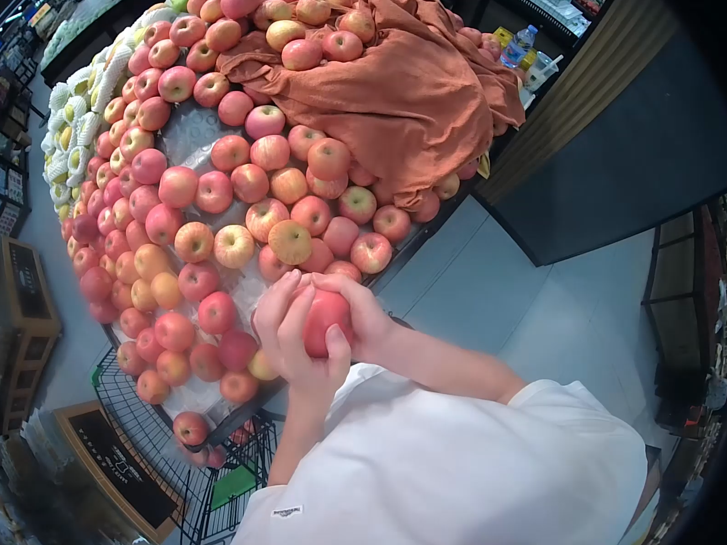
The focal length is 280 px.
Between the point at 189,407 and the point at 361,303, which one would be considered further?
the point at 189,407

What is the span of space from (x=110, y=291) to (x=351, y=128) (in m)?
0.62

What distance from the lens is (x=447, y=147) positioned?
0.51 m

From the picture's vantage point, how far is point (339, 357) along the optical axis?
0.26 meters

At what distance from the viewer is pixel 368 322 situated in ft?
0.95

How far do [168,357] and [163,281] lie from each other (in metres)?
0.15

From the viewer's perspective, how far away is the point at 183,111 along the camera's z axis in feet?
1.37

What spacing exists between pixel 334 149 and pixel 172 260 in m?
0.40

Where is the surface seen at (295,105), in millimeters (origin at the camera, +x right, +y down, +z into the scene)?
(-123, -324, 462)

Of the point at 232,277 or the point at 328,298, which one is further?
the point at 232,277

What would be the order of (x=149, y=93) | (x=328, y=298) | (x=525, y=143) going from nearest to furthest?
(x=328, y=298)
(x=149, y=93)
(x=525, y=143)

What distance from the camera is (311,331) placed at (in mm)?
262

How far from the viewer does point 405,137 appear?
48.5cm

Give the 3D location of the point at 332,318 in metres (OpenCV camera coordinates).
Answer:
(-0.030, 0.044, 0.270)

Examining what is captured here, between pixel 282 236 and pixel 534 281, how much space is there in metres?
1.62

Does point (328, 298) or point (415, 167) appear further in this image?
point (415, 167)

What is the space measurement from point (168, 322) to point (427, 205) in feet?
1.83

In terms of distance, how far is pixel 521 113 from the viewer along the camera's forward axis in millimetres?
669

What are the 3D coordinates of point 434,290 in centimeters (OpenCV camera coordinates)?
(37.2, 9.3, 144.3)

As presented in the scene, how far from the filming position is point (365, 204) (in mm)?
550

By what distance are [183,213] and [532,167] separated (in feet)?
4.55

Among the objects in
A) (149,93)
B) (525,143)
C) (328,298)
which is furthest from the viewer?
(525,143)

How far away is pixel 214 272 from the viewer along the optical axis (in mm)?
499
